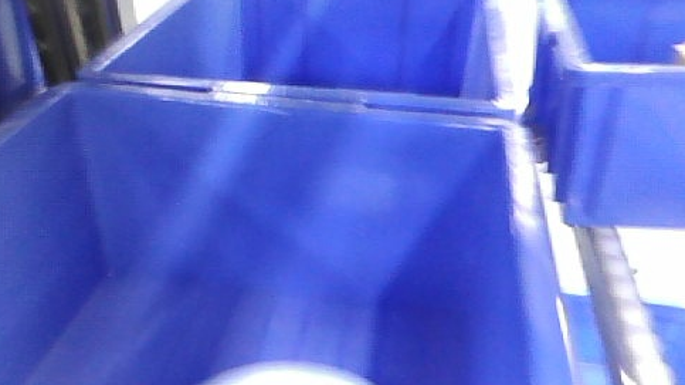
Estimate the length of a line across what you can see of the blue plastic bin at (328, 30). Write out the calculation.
True size ≈ 35.9 cm
Edge pixels: (152, 17), (503, 43)
Size in the image = √((503 - 152)² + (43 - 17)²) = 352 px
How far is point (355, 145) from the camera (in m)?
0.523
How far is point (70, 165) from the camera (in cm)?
54.0
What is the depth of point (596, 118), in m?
0.648
